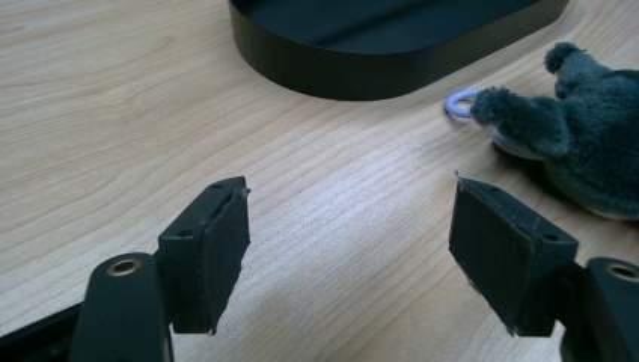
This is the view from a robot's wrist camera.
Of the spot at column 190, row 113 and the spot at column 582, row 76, the spot at column 582, row 76 is higher.
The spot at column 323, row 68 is 2 centimetres above the table.
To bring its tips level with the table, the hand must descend 3 centimetres.
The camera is 13 centimetres above the table.
